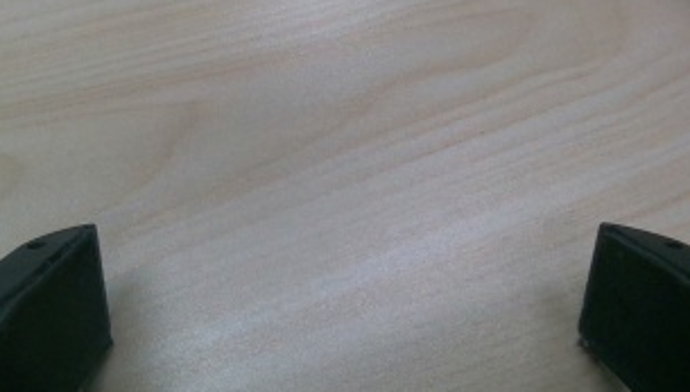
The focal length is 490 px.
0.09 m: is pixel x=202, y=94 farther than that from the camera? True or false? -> True.
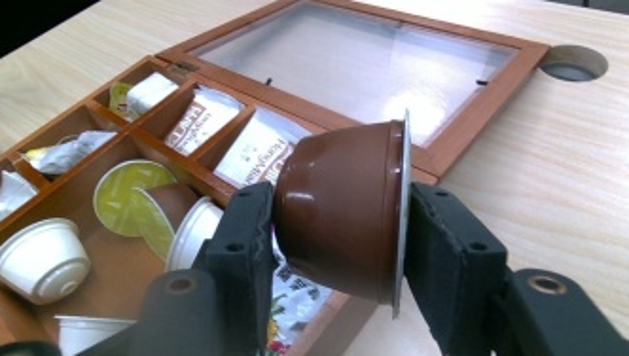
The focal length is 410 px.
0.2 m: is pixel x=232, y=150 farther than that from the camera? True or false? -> True.
